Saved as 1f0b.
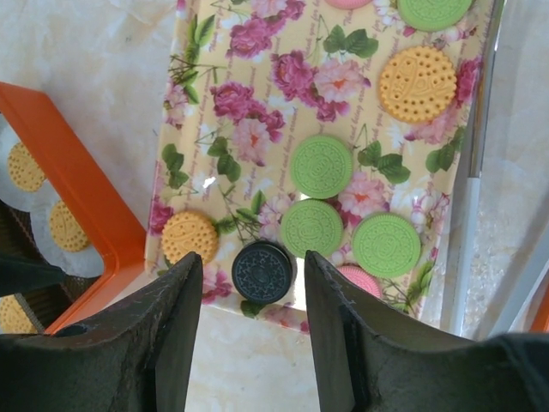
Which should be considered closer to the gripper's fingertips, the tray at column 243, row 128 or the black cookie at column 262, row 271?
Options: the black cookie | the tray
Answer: the black cookie
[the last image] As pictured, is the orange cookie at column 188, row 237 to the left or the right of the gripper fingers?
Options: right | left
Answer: left
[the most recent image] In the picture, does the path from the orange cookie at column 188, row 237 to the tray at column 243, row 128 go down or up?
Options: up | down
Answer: up
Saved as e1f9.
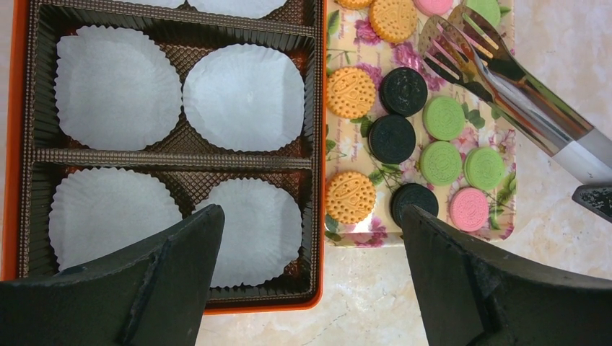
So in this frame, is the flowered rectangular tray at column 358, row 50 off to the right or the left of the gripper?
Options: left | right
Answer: right
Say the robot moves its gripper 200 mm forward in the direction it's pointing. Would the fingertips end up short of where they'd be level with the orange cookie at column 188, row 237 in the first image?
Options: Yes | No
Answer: No
